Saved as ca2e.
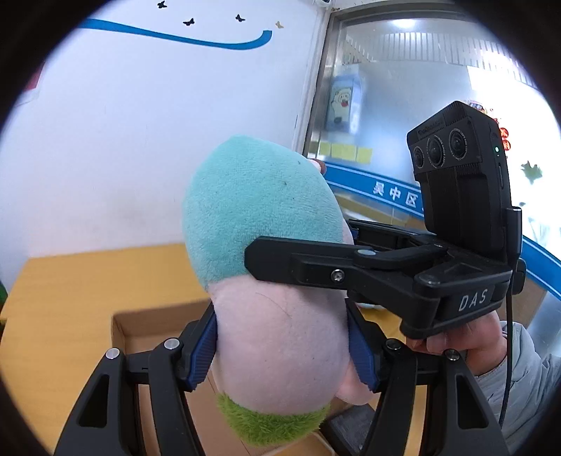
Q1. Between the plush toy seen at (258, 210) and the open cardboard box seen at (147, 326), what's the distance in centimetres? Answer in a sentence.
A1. Going straight from the plush toy seen at (258, 210) to the open cardboard box seen at (147, 326) covers 45.5 cm.

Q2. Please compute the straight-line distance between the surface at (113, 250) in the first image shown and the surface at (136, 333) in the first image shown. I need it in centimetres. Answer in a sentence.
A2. distance from the surface at (113, 250) in the first image shown to the surface at (136, 333) in the first image shown is roughly 50.2 cm

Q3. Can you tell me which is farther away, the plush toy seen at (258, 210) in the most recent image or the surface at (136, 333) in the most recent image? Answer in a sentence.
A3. Of the plush toy seen at (258, 210) in the most recent image and the surface at (136, 333) in the most recent image, the one farther from the camera is the surface at (136, 333) in the most recent image.

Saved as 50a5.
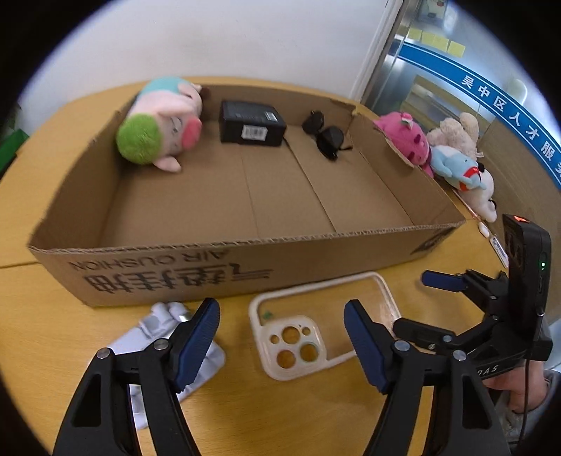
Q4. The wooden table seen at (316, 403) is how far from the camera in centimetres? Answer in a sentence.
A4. The z-distance from the camera to the wooden table seen at (316, 403) is 13.5 cm.

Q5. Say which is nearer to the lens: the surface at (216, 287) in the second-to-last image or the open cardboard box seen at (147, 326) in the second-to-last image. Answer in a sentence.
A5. In the depth comparison of the surface at (216, 287) in the second-to-last image and the open cardboard box seen at (147, 326) in the second-to-last image, the closer one is the surface at (216, 287) in the second-to-last image.

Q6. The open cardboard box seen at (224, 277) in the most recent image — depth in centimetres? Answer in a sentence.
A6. From where the picture was taken, the open cardboard box seen at (224, 277) in the most recent image is about 13.7 cm away.

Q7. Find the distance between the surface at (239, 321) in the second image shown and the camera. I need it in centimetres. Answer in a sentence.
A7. From where the picture was taken, the surface at (239, 321) in the second image shown is about 16.5 cm away.

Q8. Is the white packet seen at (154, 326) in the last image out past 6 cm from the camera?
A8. Yes

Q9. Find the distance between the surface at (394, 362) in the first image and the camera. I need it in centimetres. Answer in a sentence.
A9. From the look of it, the surface at (394, 362) in the first image is 6.2 cm from the camera.

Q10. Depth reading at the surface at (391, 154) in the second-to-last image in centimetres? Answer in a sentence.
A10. The z-distance from the camera to the surface at (391, 154) in the second-to-last image is 76.4 cm.

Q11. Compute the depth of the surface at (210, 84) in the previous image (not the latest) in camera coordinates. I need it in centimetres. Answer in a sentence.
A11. The distance between the camera and the surface at (210, 84) in the previous image (not the latest) comes out to 66.0 cm.

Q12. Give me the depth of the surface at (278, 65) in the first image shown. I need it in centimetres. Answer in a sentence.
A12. The depth of the surface at (278, 65) in the first image shown is 77.0 cm.

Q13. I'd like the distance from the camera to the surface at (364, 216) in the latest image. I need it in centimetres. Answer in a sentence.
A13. The depth at the surface at (364, 216) in the latest image is 27.6 cm.

